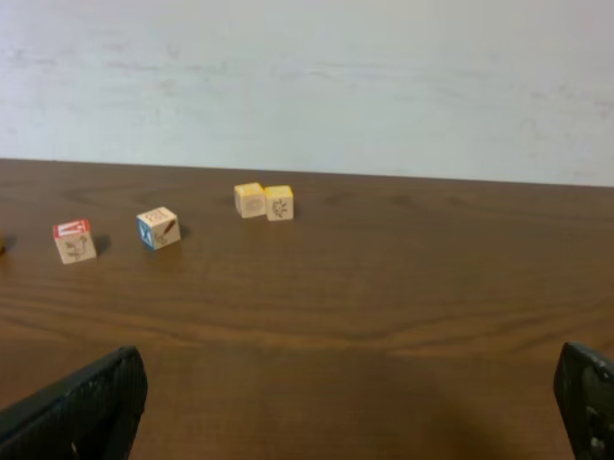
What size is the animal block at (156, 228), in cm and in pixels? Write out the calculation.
Actual size ≈ 3.9 cm
Endpoints: (140, 234), (177, 222)
Apparent size = √((177 - 140)² + (234 - 222)²) = 39 px
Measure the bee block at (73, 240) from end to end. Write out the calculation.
Actual size ≈ 3.8 cm
Endpoints: (69, 223), (79, 261)
Apparent size = √((79 - 69)² + (261 - 223)²) = 39 px
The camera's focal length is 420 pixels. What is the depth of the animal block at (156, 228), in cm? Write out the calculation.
Distance from the camera = focal length · actual size / apparent size = 420 · 3.9 / 39 = 42.0 cm
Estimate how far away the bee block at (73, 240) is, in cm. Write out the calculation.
Distance from the camera = focal length · actual size / apparent size = 420 · 3.8 / 39 = 40.9 cm
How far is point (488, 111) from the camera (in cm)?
55.8
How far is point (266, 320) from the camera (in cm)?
34.2
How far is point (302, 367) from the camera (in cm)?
30.2
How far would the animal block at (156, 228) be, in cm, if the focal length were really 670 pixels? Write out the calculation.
Distance from the camera = focal length · actual size / apparent size = 670 · 3.9 / 39 = 67.0 cm
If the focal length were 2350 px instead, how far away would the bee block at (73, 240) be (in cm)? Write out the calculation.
Distance from the camera = focal length · actual size / apparent size = 2350 · 3.8 / 39 = 229.0 cm
